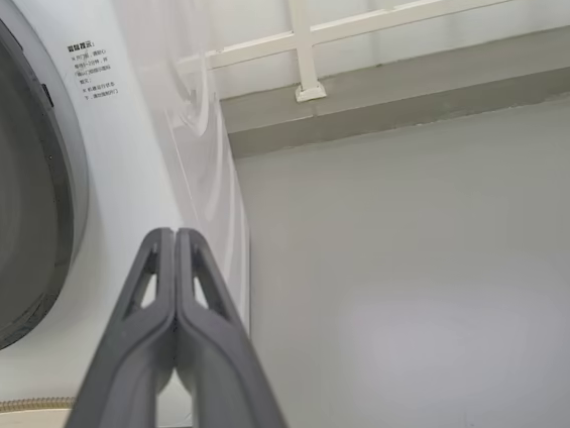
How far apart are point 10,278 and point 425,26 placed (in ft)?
3.843

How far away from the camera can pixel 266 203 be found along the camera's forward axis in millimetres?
1044

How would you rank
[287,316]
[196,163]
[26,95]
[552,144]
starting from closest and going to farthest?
1. [26,95]
2. [196,163]
3. [287,316]
4. [552,144]

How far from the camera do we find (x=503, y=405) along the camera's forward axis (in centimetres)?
62.8

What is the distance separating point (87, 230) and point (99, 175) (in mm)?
63

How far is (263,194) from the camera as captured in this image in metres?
1.076

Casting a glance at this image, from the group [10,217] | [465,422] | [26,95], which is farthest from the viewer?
[465,422]

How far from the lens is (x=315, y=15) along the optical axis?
1.202 meters

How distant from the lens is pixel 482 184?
985 millimetres

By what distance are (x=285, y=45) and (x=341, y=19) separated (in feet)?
0.525

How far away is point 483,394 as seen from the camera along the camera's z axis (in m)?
0.640

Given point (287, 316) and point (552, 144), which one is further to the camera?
point (552, 144)

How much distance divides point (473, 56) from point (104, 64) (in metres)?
1.128

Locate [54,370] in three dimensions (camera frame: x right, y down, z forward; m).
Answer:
(-0.258, 0.181, 0.543)

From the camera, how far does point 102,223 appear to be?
16.96 inches

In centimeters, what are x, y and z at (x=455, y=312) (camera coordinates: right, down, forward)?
(21.3, 12.6, 74.5)

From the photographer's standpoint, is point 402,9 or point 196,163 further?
point 402,9

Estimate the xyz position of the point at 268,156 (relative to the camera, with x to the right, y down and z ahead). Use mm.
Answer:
(-42, -134, 1221)

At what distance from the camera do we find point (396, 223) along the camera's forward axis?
0.930 meters

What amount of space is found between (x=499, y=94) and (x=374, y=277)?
60.1cm

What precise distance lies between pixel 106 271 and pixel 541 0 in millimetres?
1223

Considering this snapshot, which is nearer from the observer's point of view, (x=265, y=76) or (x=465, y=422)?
(x=465, y=422)

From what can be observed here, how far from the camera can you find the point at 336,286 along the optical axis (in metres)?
0.816
